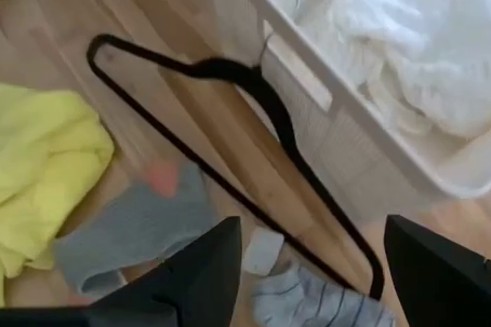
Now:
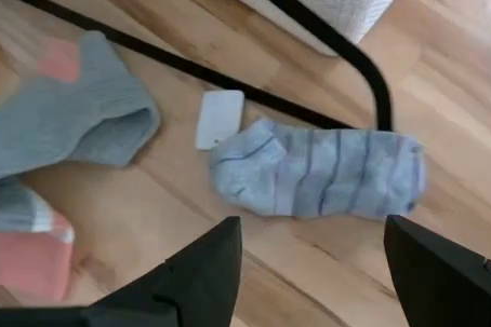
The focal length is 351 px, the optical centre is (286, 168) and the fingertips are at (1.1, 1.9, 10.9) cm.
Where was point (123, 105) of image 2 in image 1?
[201, 228]
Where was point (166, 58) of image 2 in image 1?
[236, 195]
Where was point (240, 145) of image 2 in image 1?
[276, 284]
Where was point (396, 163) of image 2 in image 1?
[376, 326]
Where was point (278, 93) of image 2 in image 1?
[308, 244]
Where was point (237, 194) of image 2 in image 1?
[266, 321]
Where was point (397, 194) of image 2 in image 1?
out of view
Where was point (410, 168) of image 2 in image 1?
out of view
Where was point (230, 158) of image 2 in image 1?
[268, 293]
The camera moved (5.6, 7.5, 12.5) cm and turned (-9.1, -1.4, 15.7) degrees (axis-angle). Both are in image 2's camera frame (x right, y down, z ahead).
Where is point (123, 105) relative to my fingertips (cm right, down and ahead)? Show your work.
Same point in image 1: (201, 228)
Lens distortion: small
With the camera's turn undone = (201, 228) rotated by (9.1, 1.4, -15.7) degrees = (223, 191)
Parallax in x = 223 - 123 = 100 px
Pixels from centre = 223 - 286 = -63 px
Depth = (focal length · move right - pixels from centre · move ahead) / parallax = (351 · 5.6 - (-63) · 12.5) / 100 = (1965.6 - (-787.5)) / 100 = 2753.1 / 100 = 27.5 cm
Right of the camera = (x - centre x) · depth / focal length = (123 - 286) · 27.5 / 351 = -12.8 cm
Down from the camera = (y - centre y) · depth / focal length = (105 - 168) · 27.5 / 351 = -4.9 cm
Offset = (right, down, depth) - fingertips = (-12.8, -4.9, 27.5) - (1.1, 1.9, 10.9) = (-13.9, -6.8, 16.6) cm
Between the fingers? no
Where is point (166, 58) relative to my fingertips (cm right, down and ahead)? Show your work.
Same point in image 1: (236, 195)
Lens distortion: small
With the camera's turn undone = (236, 195) rotated by (9.1, 1.4, -15.7) degrees = (246, 151)
Parallax in y = 151 - 58 = 93 px
Pixels from centre = 151 - 168 = -17 px
Depth = (focal length · move down - pixels from centre · move ahead) / parallax = (351 · 7.5 - (-17) · 12.5) / 93 = (2632.5 - (-212.5)) / 93 = 2845 / 93 = 30.6 cm
Right of the camera = (x - centre x) · depth / focal length = (166 - 286) · 30.6 / 351 = -10.5 cm
Down from the camera = (y - centre y) · depth / focal length = (58 - 168) · 30.6 / 351 = -9.6 cm
Offset = (right, down, depth) - fingertips = (-10.5, -9.6, 30.6) - (1.1, 1.9, 10.9) = (-11.6, -11.5, 19.7) cm
Between the fingers? no
